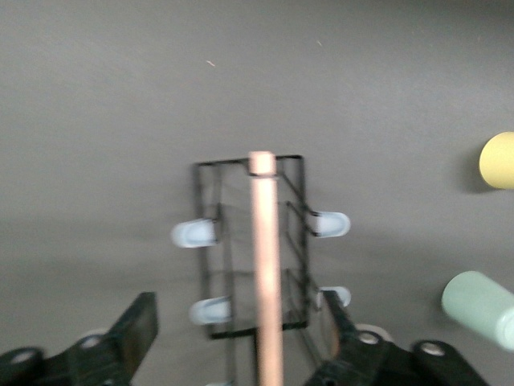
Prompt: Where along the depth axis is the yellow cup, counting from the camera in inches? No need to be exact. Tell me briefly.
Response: 16 inches, roughly.

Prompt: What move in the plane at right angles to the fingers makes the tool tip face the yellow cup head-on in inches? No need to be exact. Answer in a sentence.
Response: That's 12 inches right and 4 inches up.

